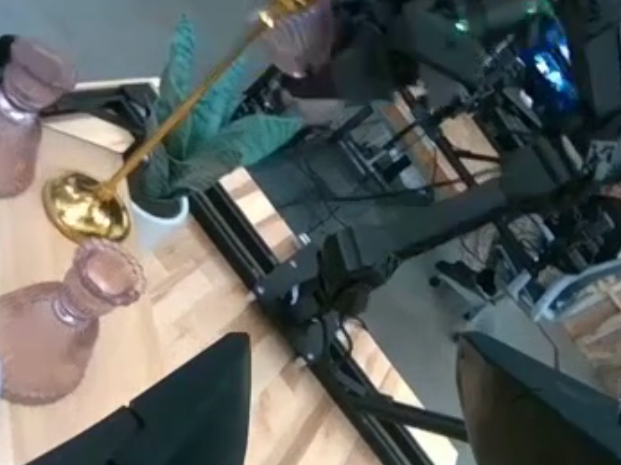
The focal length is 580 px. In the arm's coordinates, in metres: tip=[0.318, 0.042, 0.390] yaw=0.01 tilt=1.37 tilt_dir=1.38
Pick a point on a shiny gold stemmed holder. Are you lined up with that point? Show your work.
Shiny gold stemmed holder: pixel (83, 205)
Spot straight below the gripper: below the image
Gap right in the image ~ -0.030 m
Gap up in the image ~ 0.293 m
Image right, in the arm's axes = (cos(yaw), sin(yaw)) = (cos(0.01), sin(0.01)) = (1.000, 0.010)
Image up, in the arm's axes = (-sin(yaw), cos(yaw)) = (-0.010, 1.000)
Move = gap right * image right + gap up * image up = -0.030 * (1.000, 0.010) + 0.293 * (-0.010, 1.000) = (-0.033, 0.293) m
Target = tip + move = (0.318, 0.042) + (-0.033, 0.293) = (0.285, 0.335) m
Distance to move = sqrt((-0.033)**2 + 0.293**2) = 0.295 m
Lined up (within 0.02 m)? 0.295 >= 0.02, so no
